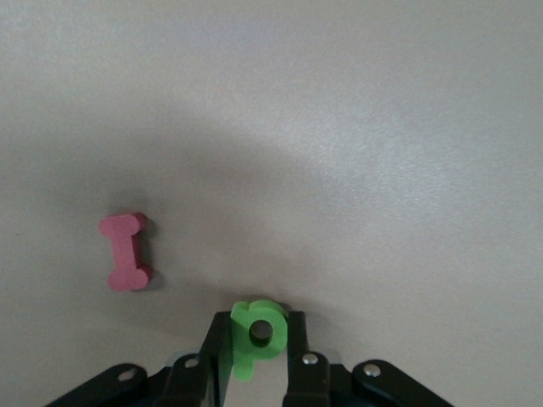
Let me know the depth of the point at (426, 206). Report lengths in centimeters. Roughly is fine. 16
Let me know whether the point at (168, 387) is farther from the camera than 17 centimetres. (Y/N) N
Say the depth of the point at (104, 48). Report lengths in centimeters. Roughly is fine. 15
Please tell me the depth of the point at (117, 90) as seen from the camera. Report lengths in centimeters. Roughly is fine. 15
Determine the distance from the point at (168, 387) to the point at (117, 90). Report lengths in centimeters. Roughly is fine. 12
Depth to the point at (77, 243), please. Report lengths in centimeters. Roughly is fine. 16
